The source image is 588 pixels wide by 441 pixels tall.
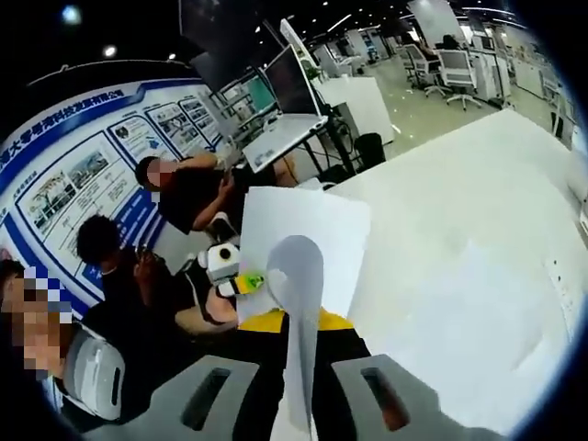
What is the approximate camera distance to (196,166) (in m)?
1.112

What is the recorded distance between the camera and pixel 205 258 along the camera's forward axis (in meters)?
0.356

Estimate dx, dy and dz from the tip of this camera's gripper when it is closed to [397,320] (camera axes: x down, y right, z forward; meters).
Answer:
(0.086, 0.138, 0.099)

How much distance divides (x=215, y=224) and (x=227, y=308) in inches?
34.24

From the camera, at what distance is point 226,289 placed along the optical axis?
0.264 metres

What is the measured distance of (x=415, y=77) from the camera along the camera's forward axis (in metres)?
2.444

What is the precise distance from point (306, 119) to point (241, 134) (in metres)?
3.955

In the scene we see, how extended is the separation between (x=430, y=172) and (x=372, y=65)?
555.9 cm

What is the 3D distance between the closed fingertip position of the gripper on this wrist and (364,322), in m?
0.183

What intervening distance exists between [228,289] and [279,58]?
63.8cm

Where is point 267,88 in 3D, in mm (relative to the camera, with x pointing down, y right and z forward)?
(-936, -185, 1105)

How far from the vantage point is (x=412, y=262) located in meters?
0.272

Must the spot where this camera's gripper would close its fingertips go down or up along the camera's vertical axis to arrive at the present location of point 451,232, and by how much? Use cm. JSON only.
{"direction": "up", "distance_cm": 3.8}

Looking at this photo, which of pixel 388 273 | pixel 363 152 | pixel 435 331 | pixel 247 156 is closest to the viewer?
pixel 435 331

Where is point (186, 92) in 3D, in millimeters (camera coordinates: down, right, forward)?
(-2614, -2165, 2760)

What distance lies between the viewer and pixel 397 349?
0.197 m

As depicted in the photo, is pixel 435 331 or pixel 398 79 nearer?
pixel 435 331

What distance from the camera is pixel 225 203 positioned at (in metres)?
1.121

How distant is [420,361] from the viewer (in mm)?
166

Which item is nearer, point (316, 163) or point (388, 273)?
point (388, 273)

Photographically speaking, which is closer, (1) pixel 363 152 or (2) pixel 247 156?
(2) pixel 247 156

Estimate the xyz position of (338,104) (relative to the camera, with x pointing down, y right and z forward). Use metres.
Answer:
(-1.083, 0.403, 1.496)

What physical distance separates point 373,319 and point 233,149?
3815 mm

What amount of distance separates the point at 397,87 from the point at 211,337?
15.755ft

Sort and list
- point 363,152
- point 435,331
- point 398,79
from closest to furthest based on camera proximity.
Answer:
point 435,331 < point 363,152 < point 398,79

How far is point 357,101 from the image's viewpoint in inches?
58.54

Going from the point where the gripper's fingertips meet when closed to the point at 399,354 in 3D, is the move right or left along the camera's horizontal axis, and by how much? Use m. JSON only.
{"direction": "right", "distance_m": 0.132}
